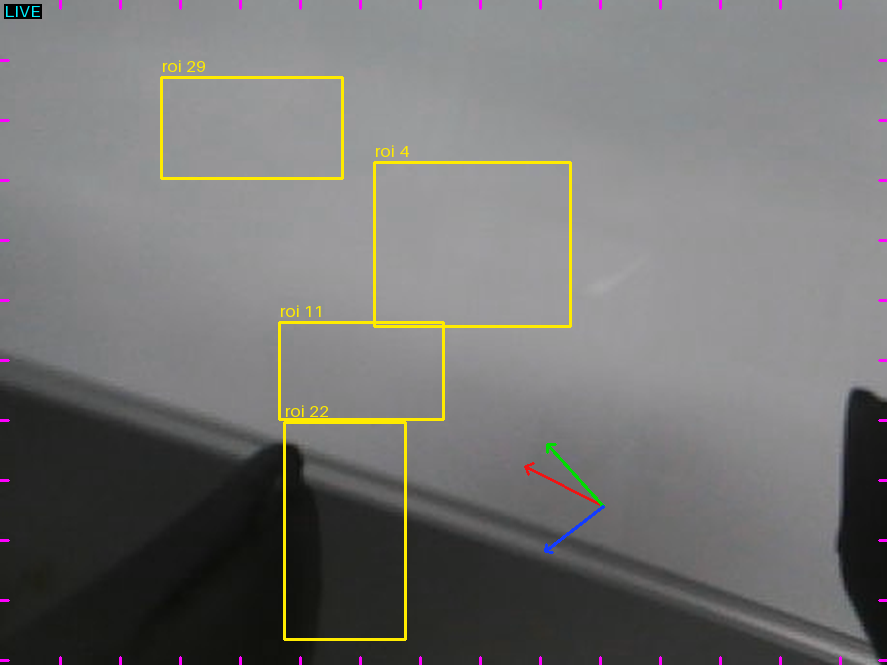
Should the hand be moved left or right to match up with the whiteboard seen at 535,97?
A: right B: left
B
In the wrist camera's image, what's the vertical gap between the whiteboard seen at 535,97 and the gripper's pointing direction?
up by 9 mm
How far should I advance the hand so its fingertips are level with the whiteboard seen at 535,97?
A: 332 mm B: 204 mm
B
